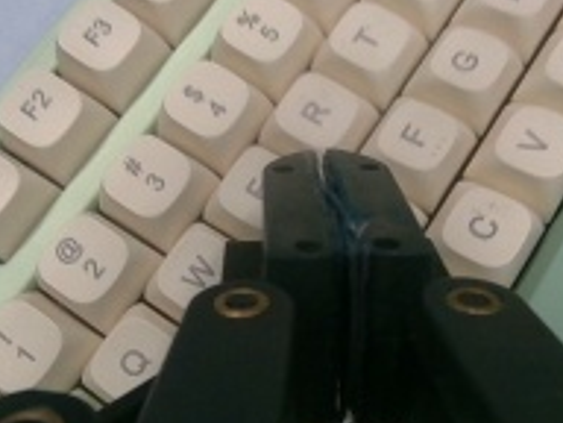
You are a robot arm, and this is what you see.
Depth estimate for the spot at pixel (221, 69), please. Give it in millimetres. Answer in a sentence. Along the camera's viewing axis, the spot at pixel (221, 69) is 125 mm out.
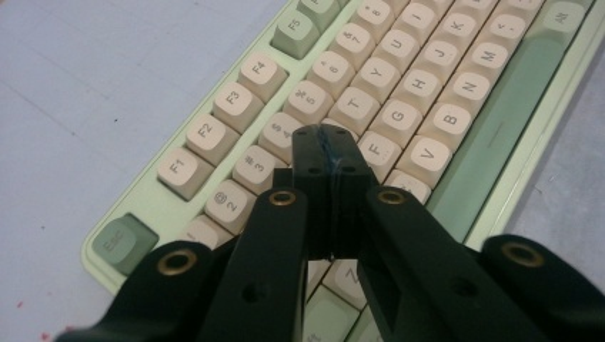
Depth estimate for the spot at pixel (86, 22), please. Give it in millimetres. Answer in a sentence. Along the camera's viewing axis, the spot at pixel (86, 22) is 228 mm out.
